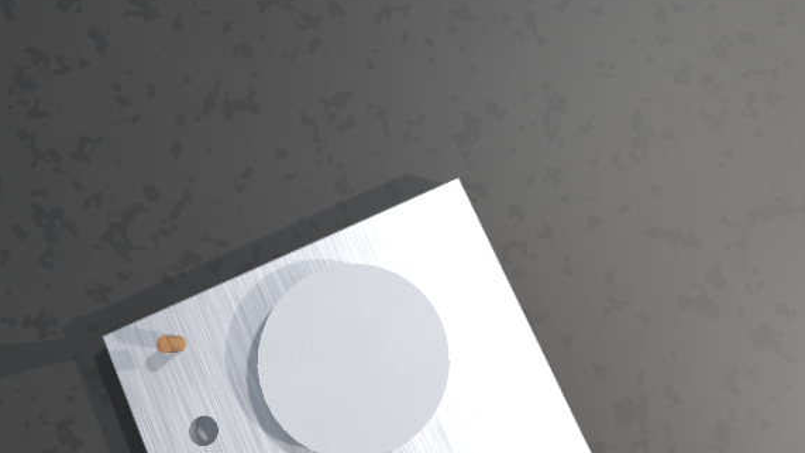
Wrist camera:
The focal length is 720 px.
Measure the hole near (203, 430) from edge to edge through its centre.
0.3 inches

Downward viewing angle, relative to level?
81°

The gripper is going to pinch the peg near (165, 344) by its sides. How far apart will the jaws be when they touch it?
0.2 inches

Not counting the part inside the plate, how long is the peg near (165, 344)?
0.5 inches

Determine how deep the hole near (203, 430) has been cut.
0.4 inches

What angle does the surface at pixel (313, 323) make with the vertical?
90°

